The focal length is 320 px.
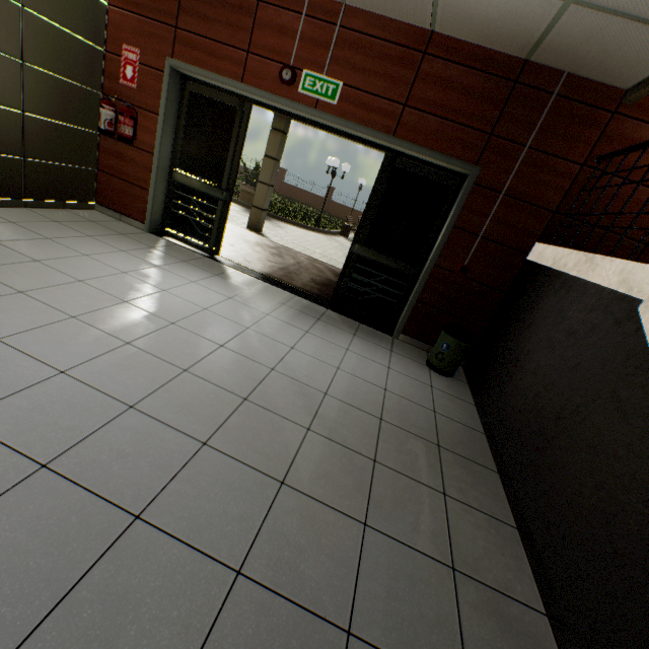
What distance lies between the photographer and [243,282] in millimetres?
4453

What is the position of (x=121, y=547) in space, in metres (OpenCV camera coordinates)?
(-0.81, 0.89, 1.30)

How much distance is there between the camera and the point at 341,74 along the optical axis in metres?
3.73

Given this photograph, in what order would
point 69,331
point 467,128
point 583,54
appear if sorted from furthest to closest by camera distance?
point 467,128 > point 583,54 > point 69,331

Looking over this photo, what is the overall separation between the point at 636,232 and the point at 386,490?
3891 mm

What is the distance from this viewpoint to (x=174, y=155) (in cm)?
475

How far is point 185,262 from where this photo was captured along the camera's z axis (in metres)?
4.38

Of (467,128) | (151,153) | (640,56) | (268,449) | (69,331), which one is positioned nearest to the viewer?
(268,449)

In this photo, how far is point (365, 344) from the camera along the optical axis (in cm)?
397

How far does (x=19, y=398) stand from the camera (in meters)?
1.73

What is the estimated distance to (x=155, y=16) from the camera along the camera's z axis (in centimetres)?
403

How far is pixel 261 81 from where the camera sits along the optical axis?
13.0 feet

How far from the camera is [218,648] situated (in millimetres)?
1133

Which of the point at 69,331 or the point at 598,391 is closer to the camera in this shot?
the point at 598,391

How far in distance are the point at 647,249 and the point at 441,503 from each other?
3675mm

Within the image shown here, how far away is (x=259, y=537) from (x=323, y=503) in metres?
0.41

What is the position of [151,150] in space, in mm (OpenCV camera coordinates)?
(-2435, -2449, 4570)

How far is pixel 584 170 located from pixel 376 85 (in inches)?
95.9

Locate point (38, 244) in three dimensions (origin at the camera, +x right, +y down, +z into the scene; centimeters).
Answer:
(-298, -83, 338)

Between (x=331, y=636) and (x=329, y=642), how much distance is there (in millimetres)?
22

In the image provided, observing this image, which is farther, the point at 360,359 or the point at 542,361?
the point at 360,359

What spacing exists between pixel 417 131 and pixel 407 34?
0.94m
